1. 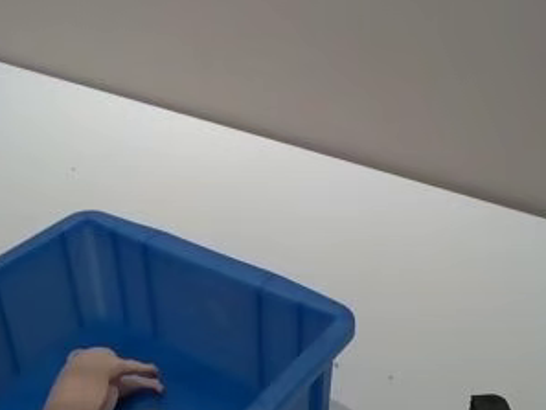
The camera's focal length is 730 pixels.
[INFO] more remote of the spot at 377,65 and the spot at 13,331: spot at 377,65
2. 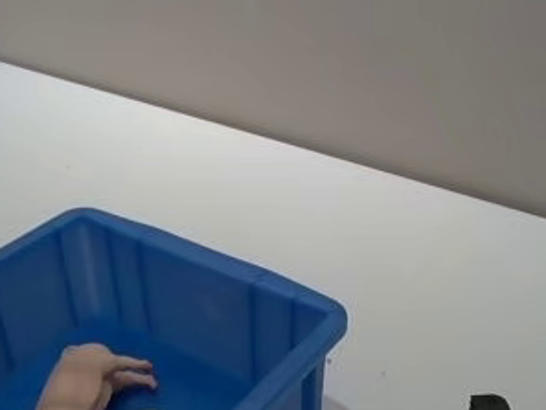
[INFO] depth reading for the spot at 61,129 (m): 0.68
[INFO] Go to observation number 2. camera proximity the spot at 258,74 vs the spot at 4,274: spot at 4,274
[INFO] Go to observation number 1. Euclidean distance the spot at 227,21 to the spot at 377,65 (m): 0.15
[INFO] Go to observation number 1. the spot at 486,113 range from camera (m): 0.54
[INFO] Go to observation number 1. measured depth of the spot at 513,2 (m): 0.50
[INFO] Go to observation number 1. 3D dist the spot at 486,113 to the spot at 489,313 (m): 0.17
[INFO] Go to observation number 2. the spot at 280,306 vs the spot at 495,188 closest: spot at 280,306
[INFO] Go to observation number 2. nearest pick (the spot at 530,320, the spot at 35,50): spot at 530,320
